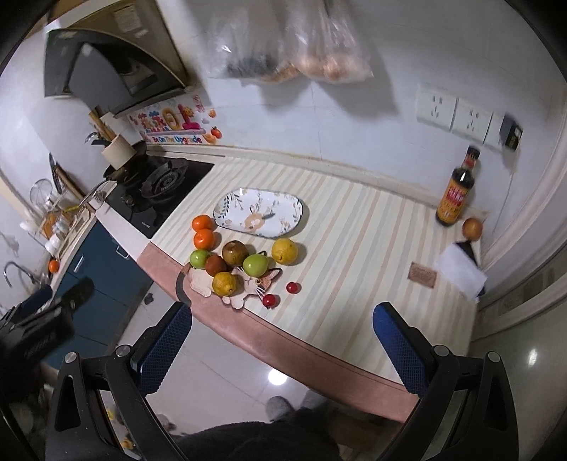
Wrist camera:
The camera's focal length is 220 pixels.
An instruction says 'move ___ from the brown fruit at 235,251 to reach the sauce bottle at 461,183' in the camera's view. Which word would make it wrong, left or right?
left

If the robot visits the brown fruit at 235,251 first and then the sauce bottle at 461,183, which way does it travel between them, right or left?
right

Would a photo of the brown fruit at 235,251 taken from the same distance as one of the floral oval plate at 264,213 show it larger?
no

